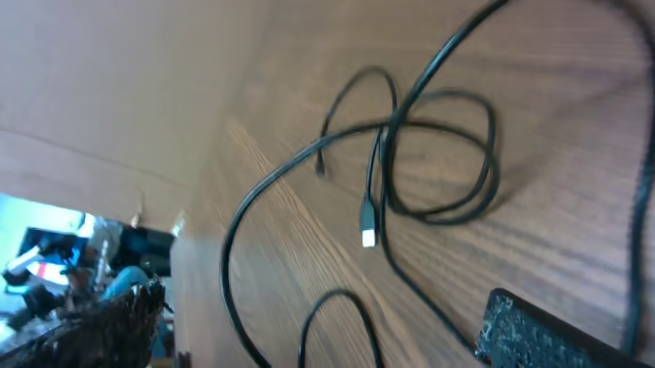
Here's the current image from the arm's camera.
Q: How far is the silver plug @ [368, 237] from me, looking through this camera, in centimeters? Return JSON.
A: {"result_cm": 30.3}
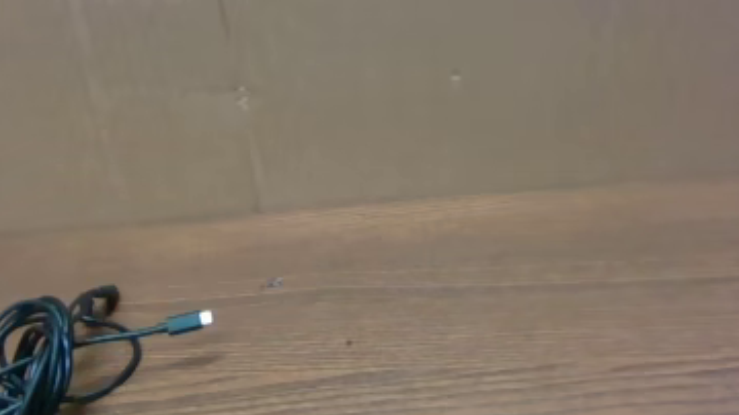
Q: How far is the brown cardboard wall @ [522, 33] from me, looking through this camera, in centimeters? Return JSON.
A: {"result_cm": 58.0}
